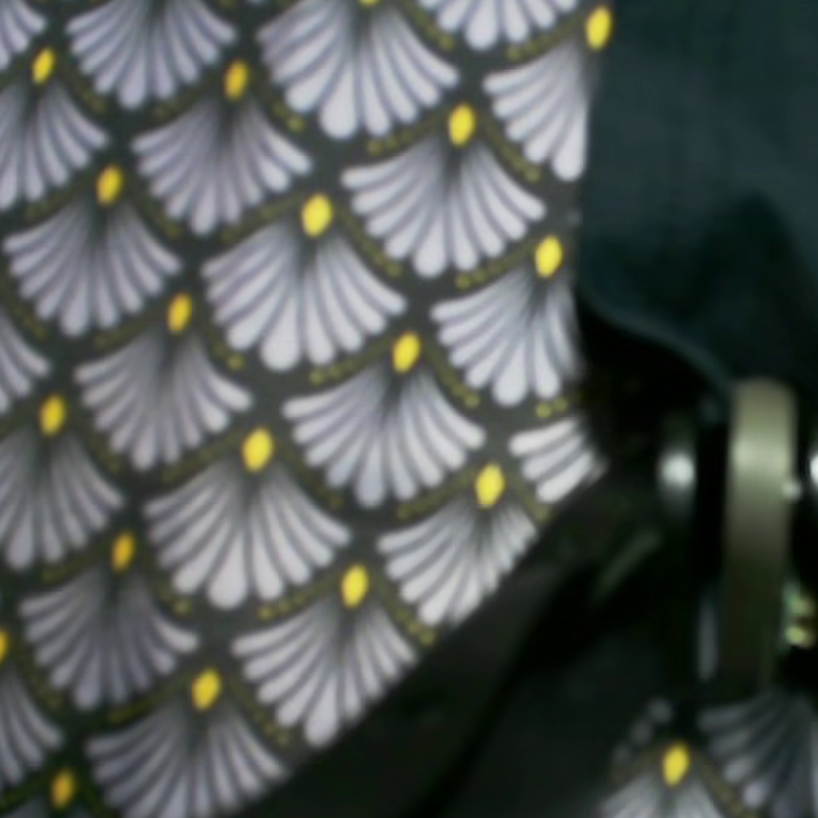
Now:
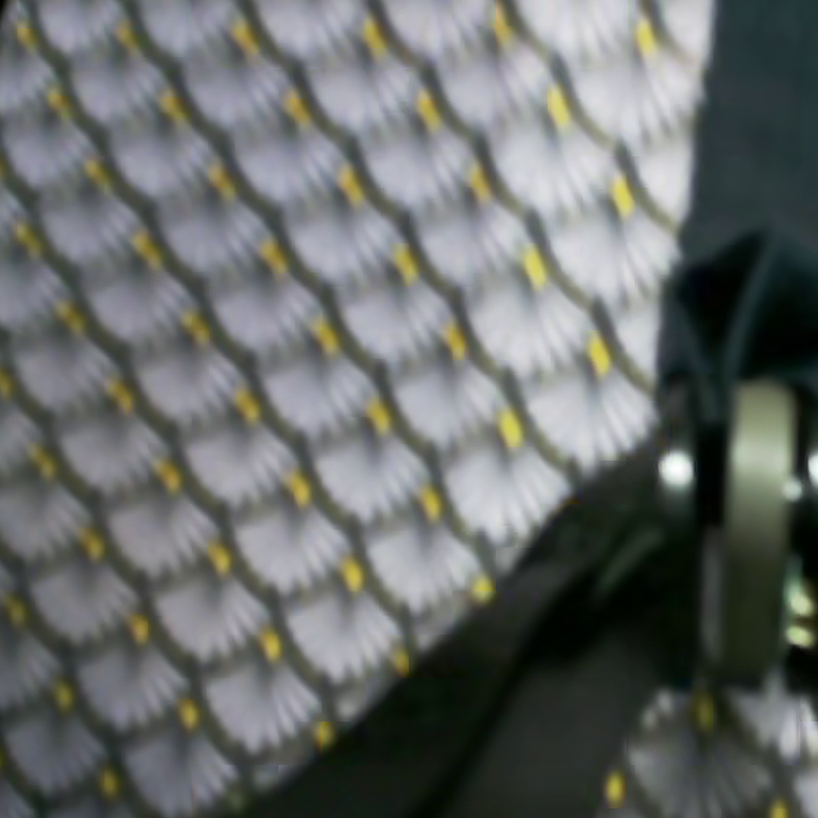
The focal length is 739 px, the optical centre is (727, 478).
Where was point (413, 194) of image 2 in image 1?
out of view
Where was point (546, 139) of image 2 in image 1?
out of view
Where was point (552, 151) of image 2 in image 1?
out of view
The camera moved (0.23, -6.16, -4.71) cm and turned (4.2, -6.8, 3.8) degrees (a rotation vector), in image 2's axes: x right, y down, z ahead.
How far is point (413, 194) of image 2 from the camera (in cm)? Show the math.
In image 1: out of view, so can't triangulate
Estimated depth ≈ 19.6 cm
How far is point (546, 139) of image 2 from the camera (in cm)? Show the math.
In image 1: out of view, so can't triangulate
Estimated depth ≈ 19.1 cm
